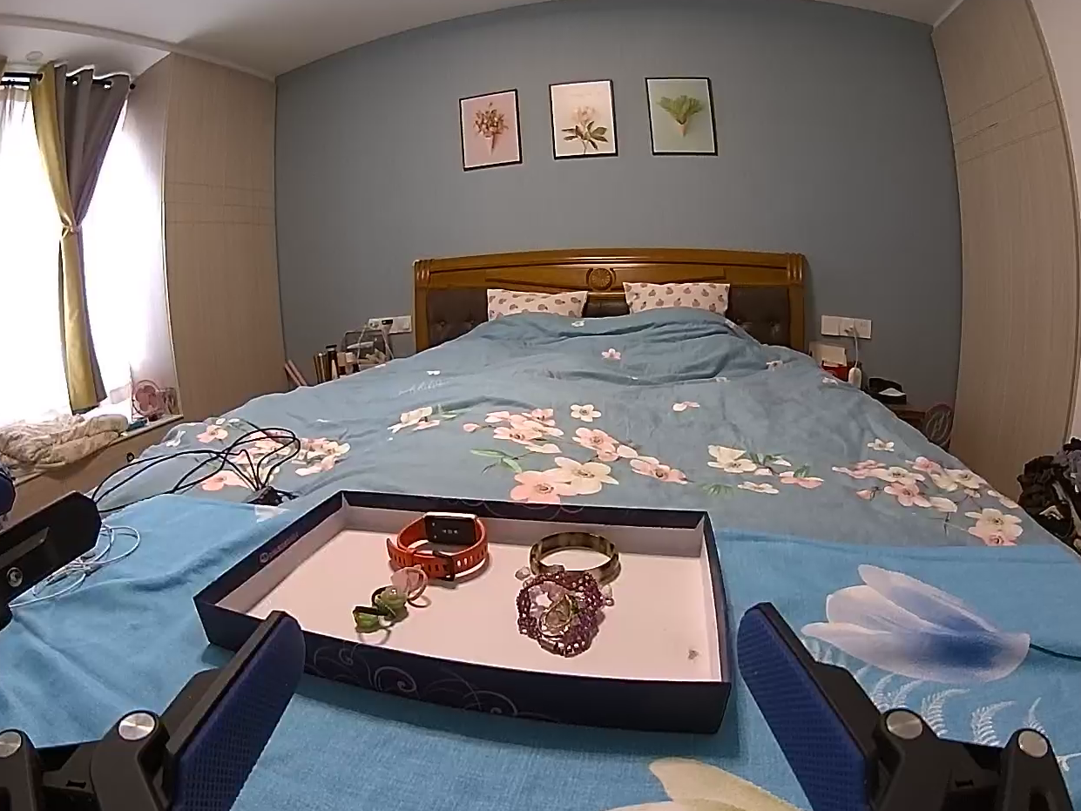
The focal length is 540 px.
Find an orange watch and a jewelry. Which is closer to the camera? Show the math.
Orange watch: at (454, 530), depth ≈ 40.0 cm
Jewelry: at (560, 604), depth ≈ 30.7 cm
Compare the depths: 30.7 < 40.0
Closer: jewelry
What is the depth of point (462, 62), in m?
2.099
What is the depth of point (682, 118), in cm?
193.9
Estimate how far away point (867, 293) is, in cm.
194.2
